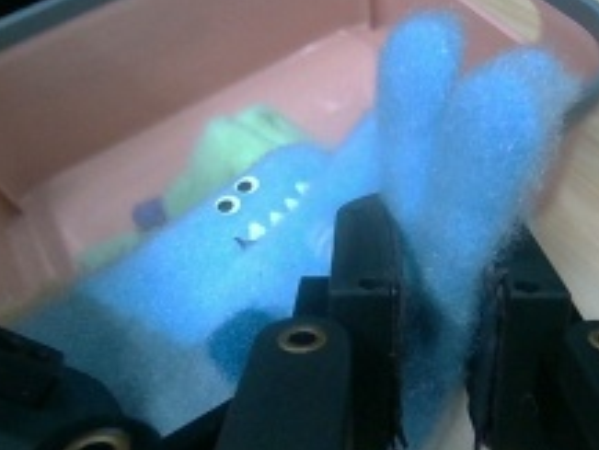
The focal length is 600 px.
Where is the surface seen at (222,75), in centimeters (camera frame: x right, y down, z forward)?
(-4.3, -8.6, 35.0)

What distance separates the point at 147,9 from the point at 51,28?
0.045 m

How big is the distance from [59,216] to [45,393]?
268mm

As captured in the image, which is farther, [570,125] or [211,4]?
[211,4]

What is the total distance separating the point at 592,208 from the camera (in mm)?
274

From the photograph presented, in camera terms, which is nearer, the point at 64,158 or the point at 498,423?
the point at 498,423

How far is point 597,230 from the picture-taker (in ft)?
0.876

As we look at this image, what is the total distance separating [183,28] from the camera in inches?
12.60

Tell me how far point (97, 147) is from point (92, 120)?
0.018 m

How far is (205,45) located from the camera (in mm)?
332

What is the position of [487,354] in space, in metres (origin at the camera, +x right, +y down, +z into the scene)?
(0.025, 0.017, 0.077)

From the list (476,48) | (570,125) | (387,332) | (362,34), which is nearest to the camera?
(387,332)

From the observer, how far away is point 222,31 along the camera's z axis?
0.332 metres

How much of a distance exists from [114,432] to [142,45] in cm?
28.5

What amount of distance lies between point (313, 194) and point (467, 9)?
22.4cm

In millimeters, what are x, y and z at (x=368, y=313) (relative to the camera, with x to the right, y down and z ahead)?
(8, 10, 71)

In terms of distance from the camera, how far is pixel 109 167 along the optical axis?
340 millimetres

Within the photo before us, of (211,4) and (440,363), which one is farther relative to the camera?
(211,4)

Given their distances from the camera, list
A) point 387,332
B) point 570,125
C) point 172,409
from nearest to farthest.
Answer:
point 387,332
point 172,409
point 570,125

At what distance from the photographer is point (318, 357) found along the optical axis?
0.212ft

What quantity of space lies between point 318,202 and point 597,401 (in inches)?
2.40

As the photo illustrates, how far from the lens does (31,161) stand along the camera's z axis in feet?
1.069

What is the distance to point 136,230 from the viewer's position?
31.4 centimetres
